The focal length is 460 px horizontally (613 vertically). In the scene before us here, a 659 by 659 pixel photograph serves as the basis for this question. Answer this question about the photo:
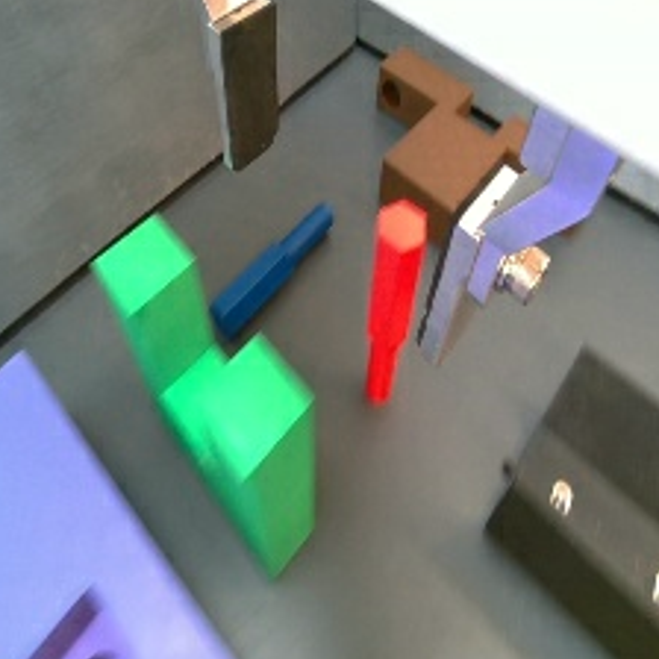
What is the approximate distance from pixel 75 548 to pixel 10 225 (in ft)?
0.607

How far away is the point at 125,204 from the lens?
321 millimetres

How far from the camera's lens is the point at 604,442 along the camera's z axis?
24.6 centimetres

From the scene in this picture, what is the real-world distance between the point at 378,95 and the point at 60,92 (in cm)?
24.6

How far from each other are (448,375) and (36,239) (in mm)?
271

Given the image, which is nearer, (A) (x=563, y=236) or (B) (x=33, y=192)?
(B) (x=33, y=192)

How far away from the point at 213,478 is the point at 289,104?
0.938 ft

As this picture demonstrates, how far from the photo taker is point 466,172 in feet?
1.056

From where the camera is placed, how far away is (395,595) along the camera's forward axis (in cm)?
22.6

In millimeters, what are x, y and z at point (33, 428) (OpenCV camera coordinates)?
(-133, 33, 200)

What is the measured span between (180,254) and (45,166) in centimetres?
17.1

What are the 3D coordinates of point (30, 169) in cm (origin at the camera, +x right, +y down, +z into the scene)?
(-19.4, -7.8, 28.6)

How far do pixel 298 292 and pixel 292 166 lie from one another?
9.9cm

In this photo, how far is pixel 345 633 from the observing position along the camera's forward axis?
217 mm

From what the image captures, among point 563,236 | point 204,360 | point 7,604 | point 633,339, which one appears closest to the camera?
point 7,604

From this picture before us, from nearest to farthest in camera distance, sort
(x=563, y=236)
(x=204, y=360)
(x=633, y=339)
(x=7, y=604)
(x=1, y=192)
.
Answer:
(x=7, y=604) → (x=204, y=360) → (x=1, y=192) → (x=633, y=339) → (x=563, y=236)

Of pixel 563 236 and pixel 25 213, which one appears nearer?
pixel 25 213

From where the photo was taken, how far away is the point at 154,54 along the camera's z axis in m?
0.329

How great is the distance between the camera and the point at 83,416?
0.264m

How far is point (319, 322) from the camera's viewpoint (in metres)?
0.299

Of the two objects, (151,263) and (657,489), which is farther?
(657,489)

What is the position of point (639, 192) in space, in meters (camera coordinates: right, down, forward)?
(0.225, -0.075, 0.342)

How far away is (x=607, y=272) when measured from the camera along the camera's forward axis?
1.060 ft
